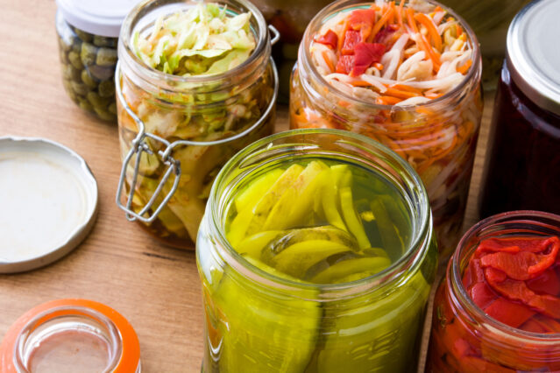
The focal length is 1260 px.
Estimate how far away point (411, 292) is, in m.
0.474
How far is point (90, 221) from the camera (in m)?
0.609
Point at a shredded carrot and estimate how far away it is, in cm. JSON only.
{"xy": [430, 29], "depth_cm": 54.8}
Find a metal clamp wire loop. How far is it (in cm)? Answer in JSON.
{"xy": [167, 151], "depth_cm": 54.8}
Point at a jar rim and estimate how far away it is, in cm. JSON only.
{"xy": [350, 286], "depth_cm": 44.6}
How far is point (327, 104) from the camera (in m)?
0.529
